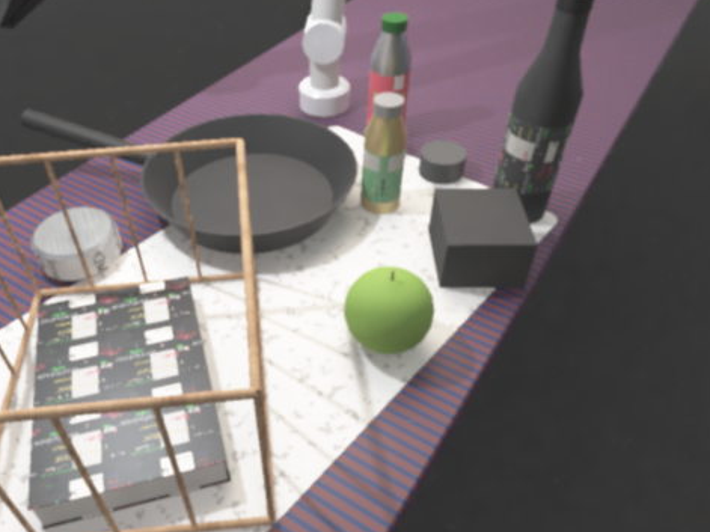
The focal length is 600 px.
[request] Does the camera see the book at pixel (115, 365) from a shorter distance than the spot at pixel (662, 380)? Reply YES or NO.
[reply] YES
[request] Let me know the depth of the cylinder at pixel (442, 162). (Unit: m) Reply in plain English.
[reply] I'd estimate 0.707 m.
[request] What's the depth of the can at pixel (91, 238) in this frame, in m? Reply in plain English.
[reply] Roughly 0.574 m.
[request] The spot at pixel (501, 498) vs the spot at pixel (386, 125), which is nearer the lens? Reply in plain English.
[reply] That would be the spot at pixel (386, 125).
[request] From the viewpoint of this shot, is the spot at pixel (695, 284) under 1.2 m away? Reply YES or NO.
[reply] NO
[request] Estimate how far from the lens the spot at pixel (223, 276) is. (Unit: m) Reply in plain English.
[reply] Maybe 0.583 m.
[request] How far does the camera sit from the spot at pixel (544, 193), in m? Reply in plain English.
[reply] Somewhere near 0.650 m.
